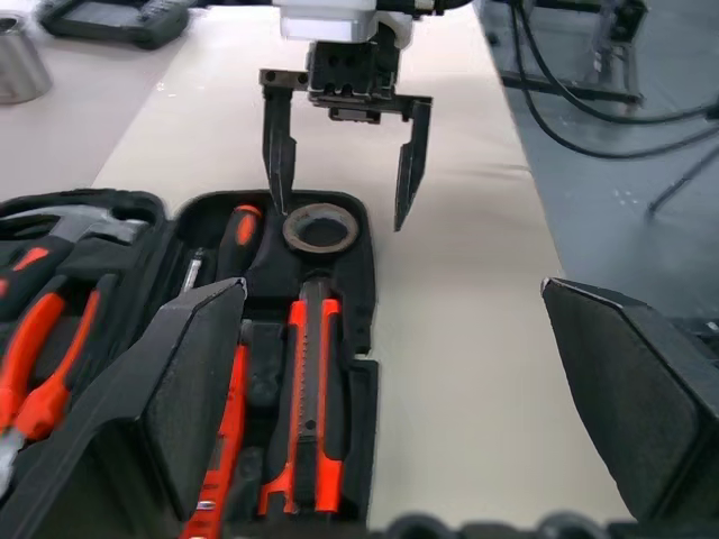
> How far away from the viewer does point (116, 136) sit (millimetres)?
About 444 millimetres.
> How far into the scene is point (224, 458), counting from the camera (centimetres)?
About 21.3 centimetres.
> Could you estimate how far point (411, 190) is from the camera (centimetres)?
About 27.8 centimetres.
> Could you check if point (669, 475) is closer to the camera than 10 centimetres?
Yes.
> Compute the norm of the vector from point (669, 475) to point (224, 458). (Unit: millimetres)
About 196 millimetres.
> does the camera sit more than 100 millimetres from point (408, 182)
Yes.
